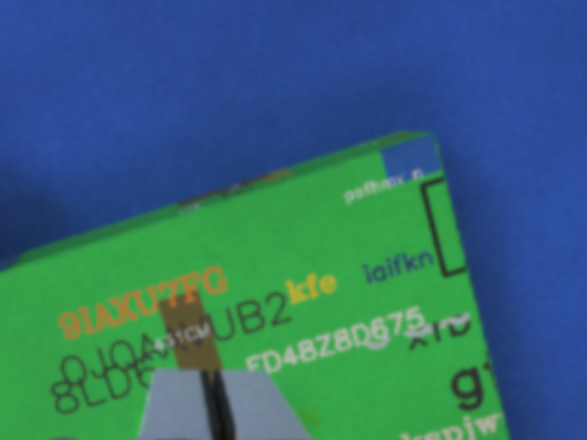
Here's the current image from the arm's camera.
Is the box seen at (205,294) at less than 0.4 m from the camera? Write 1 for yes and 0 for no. 1
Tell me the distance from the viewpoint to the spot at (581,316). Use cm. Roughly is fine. 23 cm
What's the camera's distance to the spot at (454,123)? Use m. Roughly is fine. 0.22 m
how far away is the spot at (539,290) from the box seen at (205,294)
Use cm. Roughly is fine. 10 cm
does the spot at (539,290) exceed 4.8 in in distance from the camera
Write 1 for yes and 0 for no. 1
